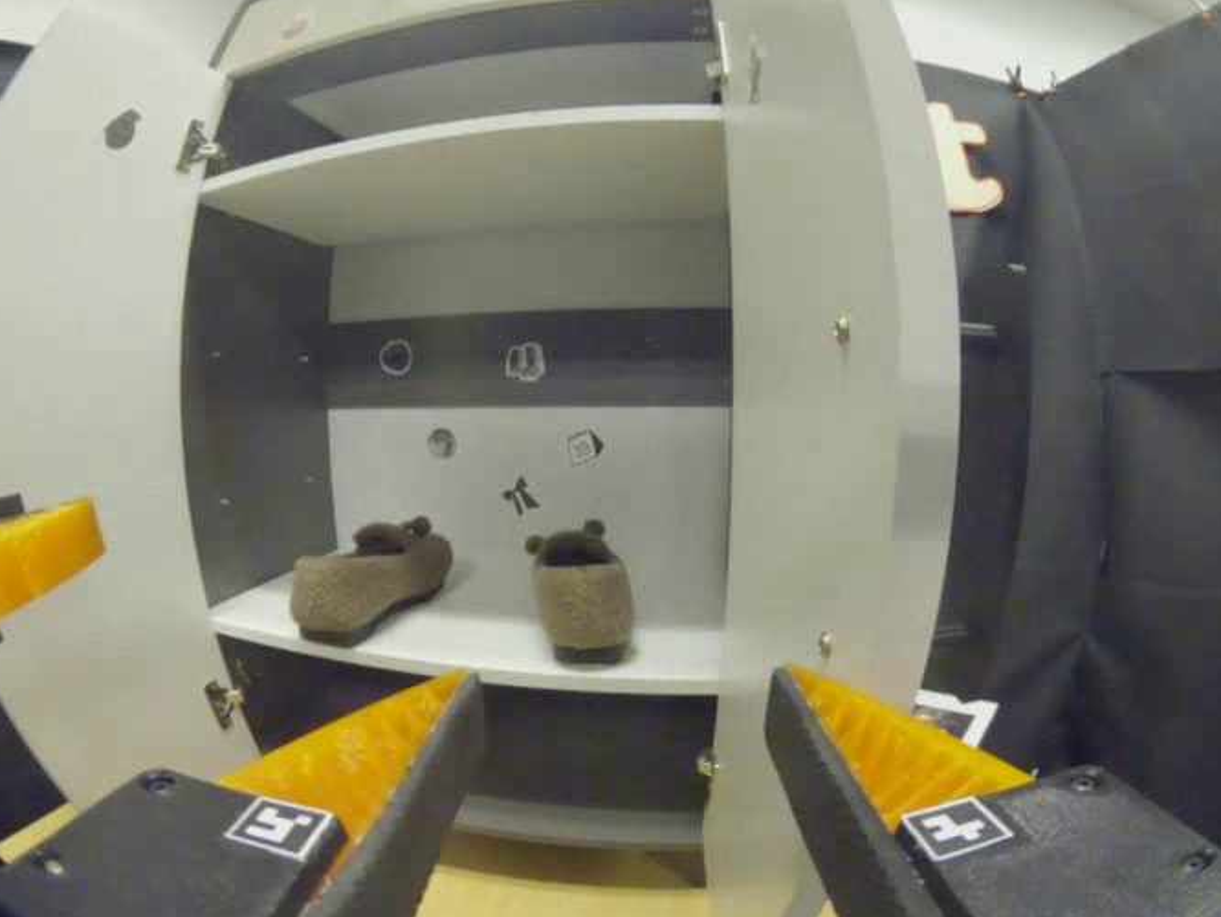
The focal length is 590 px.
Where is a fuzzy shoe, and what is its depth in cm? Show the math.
Pixel: (580, 573)
Endpoints: (537, 607), (628, 584)
Size in the image = sqrt((628 - 537)^2 + (607 - 584)^2) = 94 px
True size ≈ 7.1 cm
Distance = focal length * true size / size in the image = 590 * 7.1 / 94 = 44.6 cm
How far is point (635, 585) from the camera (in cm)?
65.1
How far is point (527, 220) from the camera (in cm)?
60.2
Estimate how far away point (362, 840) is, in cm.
6.9
